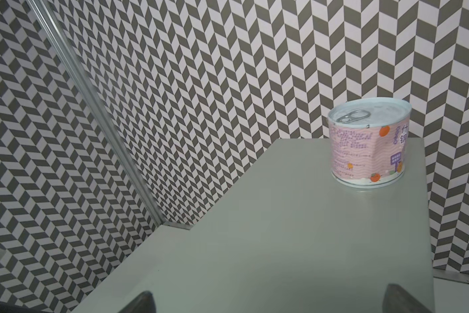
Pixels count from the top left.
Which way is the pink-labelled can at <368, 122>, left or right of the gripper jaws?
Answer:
right
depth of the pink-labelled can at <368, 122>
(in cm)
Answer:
19.4
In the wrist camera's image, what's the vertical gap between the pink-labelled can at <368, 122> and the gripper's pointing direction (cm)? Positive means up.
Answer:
3.9
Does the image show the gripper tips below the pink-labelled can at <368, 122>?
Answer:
yes
